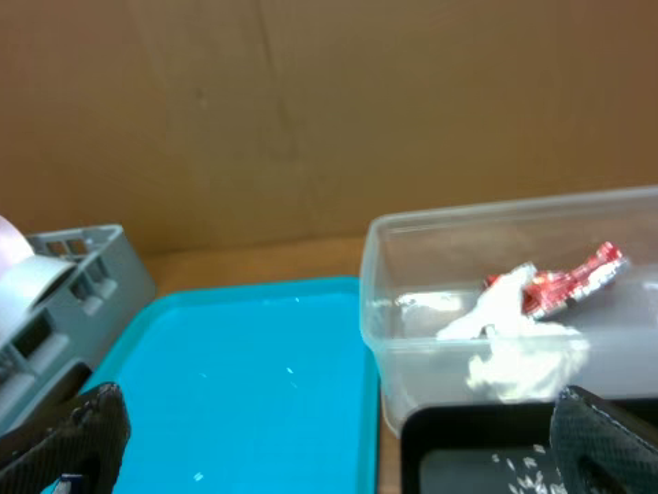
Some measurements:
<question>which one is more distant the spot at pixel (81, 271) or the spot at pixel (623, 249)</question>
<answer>the spot at pixel (81, 271)</answer>
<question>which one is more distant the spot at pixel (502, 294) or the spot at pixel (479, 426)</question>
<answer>the spot at pixel (502, 294)</answer>
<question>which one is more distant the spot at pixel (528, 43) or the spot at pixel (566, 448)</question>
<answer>the spot at pixel (528, 43)</answer>
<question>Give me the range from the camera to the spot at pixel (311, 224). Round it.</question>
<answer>about 66 centimetres</answer>
